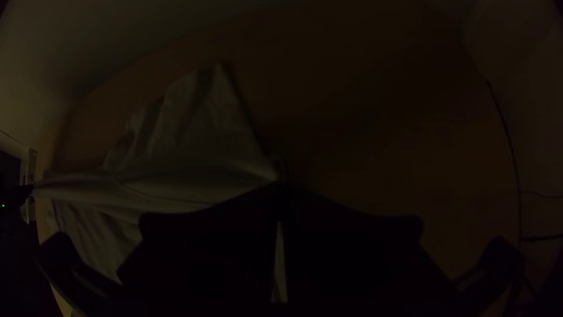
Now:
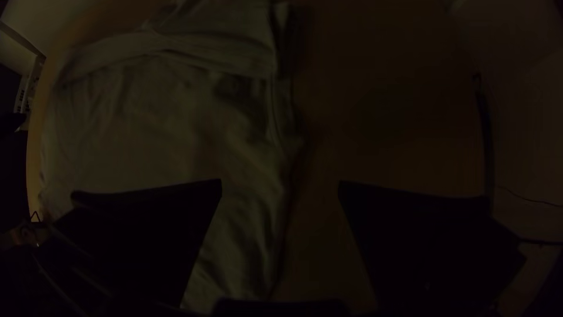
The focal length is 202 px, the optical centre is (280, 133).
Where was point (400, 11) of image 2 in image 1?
[444, 123]
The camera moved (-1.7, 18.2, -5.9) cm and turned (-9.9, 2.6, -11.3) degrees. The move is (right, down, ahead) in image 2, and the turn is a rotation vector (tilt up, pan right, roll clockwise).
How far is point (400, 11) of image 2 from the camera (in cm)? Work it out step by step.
Match in image 1: (444, 123)
Lens distortion: too large to triangulate
Depth by eye ≈ 22.6 cm
